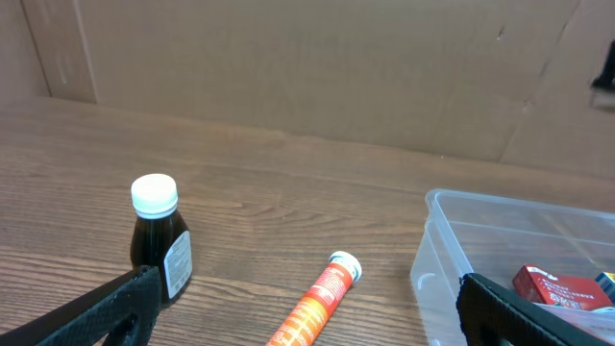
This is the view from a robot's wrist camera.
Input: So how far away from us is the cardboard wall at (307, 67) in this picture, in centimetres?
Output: 55.5 centimetres.
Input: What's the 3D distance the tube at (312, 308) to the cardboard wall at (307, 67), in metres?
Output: 0.428 metres.
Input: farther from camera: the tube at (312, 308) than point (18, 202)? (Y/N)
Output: N.
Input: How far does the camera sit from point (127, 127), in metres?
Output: 0.542 metres.
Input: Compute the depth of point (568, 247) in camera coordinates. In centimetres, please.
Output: 31.4 centimetres.
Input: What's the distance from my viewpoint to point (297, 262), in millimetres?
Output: 324 millimetres.
